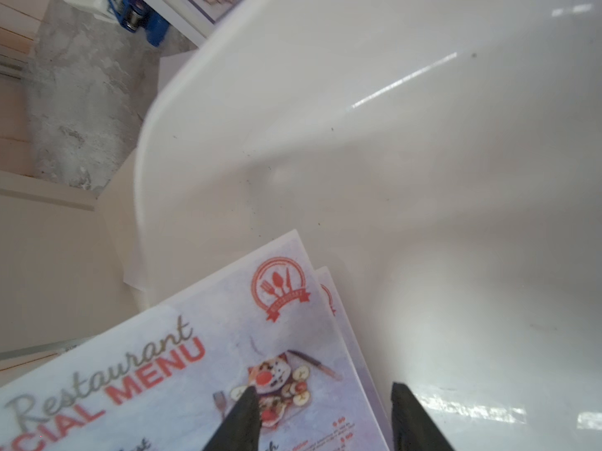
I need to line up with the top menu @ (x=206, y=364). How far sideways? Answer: Left 5.3 centimetres.
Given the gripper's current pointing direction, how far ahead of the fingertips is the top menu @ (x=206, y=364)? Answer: About 2.2 centimetres.
